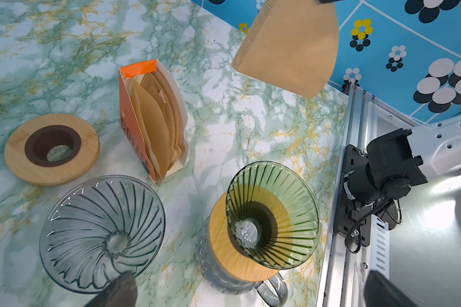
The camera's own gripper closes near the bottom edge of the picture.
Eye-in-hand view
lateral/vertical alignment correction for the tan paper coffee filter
I'd say 0.039 metres right and 0.077 metres up.
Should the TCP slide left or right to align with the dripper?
Right.
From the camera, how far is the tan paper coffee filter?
It's about 0.189 metres away.
